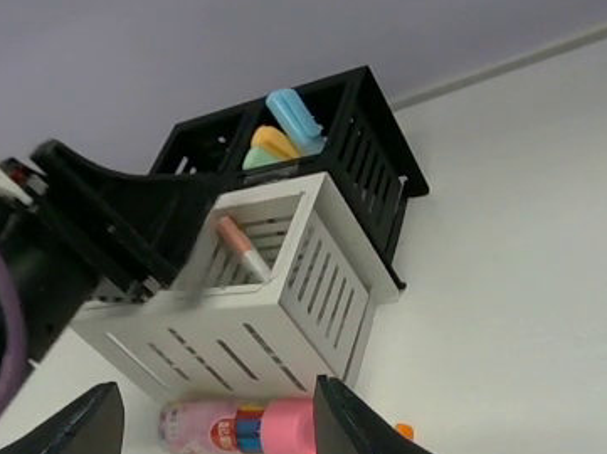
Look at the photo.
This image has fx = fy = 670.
Query: The distance from the gripper fingertips to the organiser near (227, 333) is what? In centimetres, please.
Result: Roughly 27 centimetres
